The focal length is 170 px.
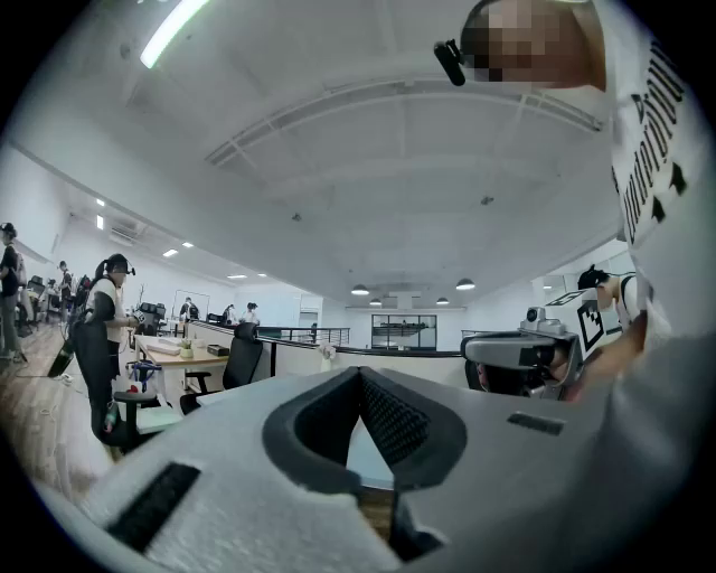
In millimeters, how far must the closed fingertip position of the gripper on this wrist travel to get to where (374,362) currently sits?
1178

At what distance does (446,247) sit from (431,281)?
2.192 metres

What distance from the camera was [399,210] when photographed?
321.6 centimetres

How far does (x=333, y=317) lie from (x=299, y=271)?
3.300 meters

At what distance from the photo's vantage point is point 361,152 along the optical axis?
214.5 centimetres

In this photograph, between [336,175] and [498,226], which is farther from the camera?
[498,226]

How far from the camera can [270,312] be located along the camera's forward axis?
6.074 metres

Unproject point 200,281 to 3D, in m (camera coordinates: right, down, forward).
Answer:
(-5.408, -0.097, 4.609)

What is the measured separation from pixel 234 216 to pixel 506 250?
19.461ft

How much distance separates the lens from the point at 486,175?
208.2cm

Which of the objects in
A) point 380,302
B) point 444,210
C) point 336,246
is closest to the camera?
point 444,210

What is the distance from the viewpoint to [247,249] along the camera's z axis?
284.2 cm

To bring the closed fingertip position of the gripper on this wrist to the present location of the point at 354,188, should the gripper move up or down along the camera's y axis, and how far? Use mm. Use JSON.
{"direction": "up", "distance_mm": 1788}

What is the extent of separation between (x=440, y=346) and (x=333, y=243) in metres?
6.203

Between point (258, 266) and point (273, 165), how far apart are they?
1.965 meters

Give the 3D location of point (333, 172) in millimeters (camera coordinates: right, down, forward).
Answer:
(-378, -1867, 2502)

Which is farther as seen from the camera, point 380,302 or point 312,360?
point 380,302

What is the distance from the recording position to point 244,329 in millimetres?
1342

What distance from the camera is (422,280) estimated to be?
20.192 ft

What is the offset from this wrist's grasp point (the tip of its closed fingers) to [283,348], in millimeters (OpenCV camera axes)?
(-650, 514, 1250)

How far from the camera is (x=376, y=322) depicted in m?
7.727

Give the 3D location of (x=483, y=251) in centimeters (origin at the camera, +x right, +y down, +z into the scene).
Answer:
(353.4, -91.9, 397.9)

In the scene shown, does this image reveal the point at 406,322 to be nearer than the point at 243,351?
No

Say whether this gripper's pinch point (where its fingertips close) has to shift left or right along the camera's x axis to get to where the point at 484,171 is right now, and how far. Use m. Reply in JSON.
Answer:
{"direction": "right", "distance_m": 2.084}

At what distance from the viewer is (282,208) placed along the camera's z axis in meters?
3.279

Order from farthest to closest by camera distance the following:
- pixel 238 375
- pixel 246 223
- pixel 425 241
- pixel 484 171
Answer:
1. pixel 425 241
2. pixel 246 223
3. pixel 484 171
4. pixel 238 375

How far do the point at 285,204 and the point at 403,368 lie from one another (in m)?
3.546
